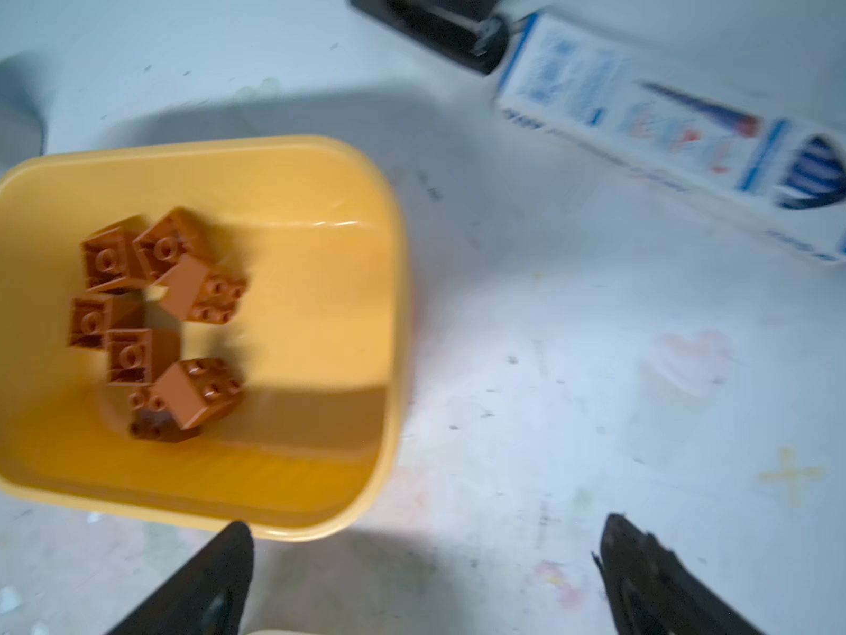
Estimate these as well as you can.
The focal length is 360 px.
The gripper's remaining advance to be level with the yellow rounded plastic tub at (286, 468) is 8.1 cm.
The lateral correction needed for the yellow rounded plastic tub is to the left.
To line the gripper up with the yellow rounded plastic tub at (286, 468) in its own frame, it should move 7.0 cm to the left and 6.1 cm down.
